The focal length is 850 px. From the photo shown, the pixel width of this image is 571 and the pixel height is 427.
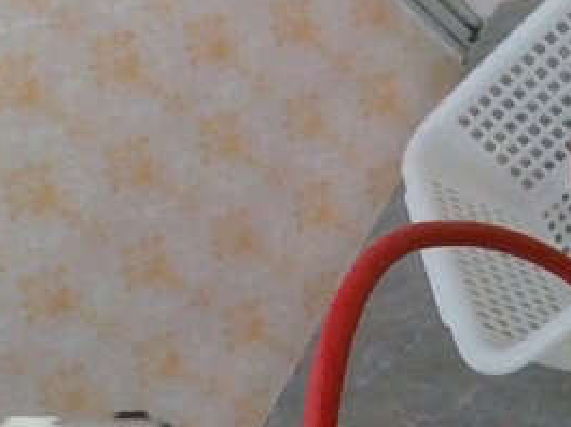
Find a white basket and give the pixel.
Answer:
(537, 218)

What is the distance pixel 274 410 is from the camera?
779 mm

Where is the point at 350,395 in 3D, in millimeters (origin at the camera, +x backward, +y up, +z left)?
(-698, -153, -55)

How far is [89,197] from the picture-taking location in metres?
0.787

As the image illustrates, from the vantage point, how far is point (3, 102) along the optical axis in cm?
75.2

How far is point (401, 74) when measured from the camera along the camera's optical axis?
0.926 metres

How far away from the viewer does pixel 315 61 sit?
0.881m

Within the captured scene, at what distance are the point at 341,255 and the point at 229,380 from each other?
7.01 inches

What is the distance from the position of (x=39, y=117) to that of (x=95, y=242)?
12.2cm

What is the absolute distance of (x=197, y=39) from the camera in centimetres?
82.6

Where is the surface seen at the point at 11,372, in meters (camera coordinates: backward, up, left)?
(-0.763, -0.143, 0.246)

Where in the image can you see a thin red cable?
(332, 337)

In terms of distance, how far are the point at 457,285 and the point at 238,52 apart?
16.95 inches

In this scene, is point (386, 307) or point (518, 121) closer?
point (518, 121)

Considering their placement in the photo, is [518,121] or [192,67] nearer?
[518,121]

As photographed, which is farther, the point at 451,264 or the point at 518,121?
the point at 518,121

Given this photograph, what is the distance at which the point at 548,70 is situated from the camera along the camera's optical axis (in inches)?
23.42

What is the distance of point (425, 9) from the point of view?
912 millimetres

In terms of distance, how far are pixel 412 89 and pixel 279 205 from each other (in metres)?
0.205
